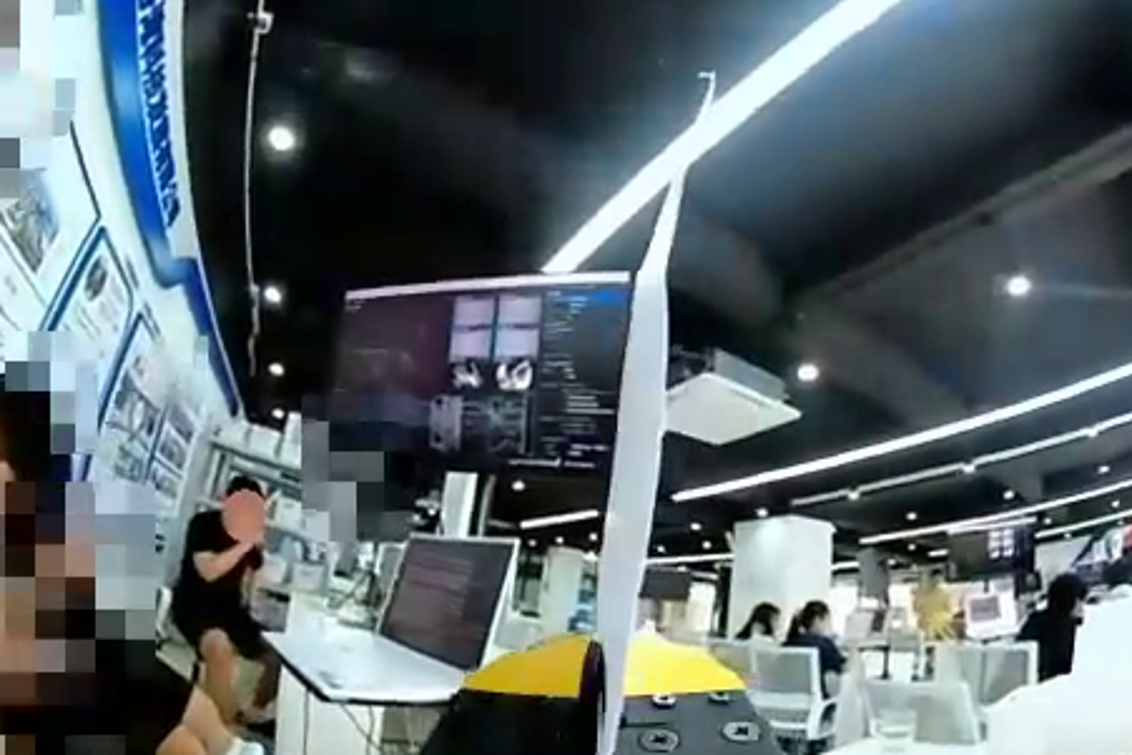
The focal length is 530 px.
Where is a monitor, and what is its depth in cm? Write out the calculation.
Position in the image: (483, 372)
Opposite edges: (475, 470), (483, 282)
Size in the image = sqrt((483 - 475)^2 + (470 - 282)^2) = 188 px
Real size: about 33.7 cm
Depth = focal length * real size / size in the image = 530 * 33.7 / 188 = 95.0 cm
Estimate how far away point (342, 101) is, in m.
2.05
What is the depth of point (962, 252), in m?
2.26
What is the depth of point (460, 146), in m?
2.32
